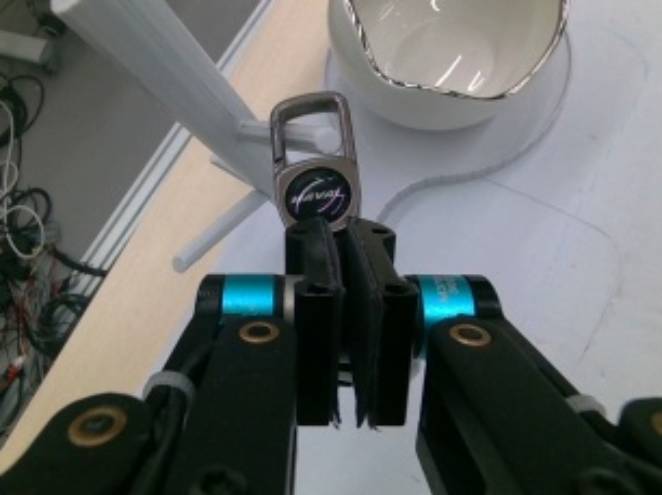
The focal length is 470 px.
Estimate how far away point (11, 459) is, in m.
0.380
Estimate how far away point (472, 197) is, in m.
0.316
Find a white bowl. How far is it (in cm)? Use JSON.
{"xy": [448, 42], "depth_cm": 33.2}
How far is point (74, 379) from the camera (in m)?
0.382
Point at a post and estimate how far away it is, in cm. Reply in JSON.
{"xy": [156, 59], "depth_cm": 11.0}
